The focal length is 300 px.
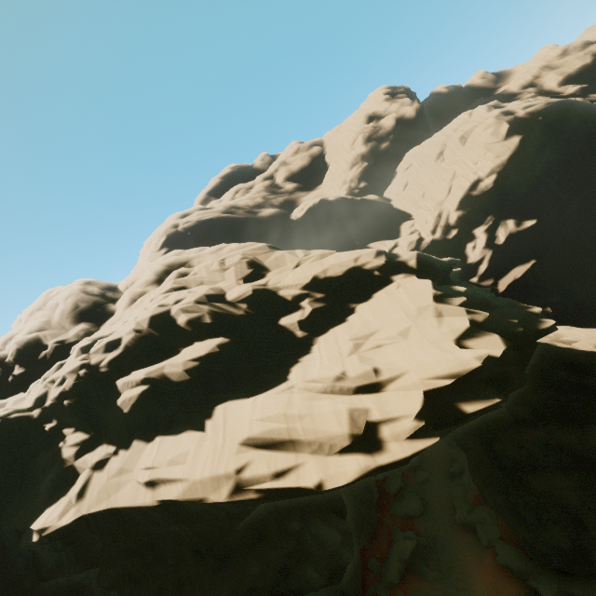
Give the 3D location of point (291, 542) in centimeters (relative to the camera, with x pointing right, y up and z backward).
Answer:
(-25, -1007, -1227)

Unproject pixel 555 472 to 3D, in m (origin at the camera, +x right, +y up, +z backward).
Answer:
(13.82, -9.38, -16.00)

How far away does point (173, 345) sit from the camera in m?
14.7

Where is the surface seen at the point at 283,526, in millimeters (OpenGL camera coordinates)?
(-628, -9943, -12961)

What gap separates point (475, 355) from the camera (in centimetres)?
886

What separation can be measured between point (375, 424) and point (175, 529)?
30.0 ft

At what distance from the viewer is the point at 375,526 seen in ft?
76.1

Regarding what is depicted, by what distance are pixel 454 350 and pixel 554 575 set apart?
1532 cm

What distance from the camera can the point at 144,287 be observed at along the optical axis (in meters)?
21.8

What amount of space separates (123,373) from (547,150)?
6672 centimetres

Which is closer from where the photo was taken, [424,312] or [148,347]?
[424,312]

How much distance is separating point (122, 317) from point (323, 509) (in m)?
17.5

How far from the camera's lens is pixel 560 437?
16609 millimetres

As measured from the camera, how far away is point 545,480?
52.4 feet

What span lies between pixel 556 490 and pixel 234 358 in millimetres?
17894

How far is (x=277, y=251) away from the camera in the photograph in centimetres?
1941

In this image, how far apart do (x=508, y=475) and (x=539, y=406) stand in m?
4.47

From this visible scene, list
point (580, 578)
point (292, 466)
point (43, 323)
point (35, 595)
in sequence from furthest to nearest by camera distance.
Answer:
point (43, 323) > point (580, 578) > point (35, 595) > point (292, 466)

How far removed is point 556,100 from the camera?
49.5 meters

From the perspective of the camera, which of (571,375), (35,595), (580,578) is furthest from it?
(571,375)

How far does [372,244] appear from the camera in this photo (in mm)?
58562

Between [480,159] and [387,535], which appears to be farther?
[480,159]
